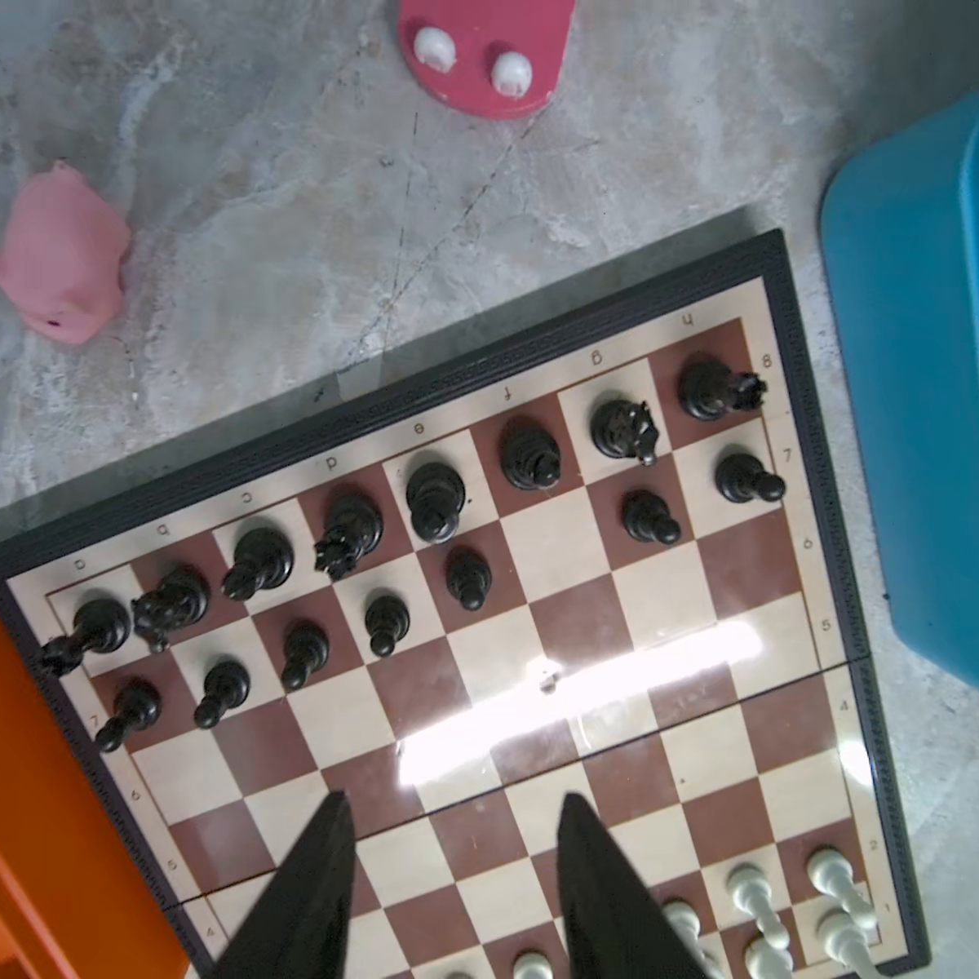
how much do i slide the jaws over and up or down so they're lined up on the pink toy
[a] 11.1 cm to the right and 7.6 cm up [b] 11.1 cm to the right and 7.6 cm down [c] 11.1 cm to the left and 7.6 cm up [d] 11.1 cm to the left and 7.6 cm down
c
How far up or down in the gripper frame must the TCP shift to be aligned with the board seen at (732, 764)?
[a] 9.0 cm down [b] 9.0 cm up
a
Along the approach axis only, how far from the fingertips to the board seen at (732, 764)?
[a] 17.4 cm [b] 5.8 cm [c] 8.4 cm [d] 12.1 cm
c
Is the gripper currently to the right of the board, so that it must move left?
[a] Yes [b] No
b
